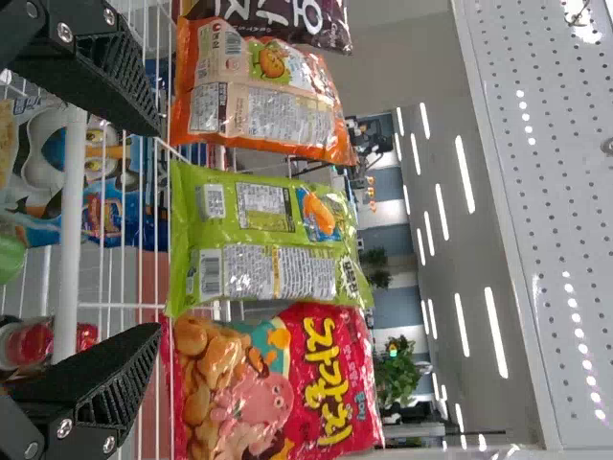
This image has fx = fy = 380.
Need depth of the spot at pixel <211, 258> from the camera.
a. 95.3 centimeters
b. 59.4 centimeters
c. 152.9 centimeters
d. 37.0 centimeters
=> d.
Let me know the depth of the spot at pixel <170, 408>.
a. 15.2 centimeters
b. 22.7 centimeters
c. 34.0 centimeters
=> c.
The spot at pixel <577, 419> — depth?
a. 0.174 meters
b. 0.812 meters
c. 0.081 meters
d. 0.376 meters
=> d.
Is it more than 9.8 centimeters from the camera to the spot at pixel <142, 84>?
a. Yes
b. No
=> a.
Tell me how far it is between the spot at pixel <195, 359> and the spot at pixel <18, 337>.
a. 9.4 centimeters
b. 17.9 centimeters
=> b.
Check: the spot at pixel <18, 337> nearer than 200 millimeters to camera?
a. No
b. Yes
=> a.
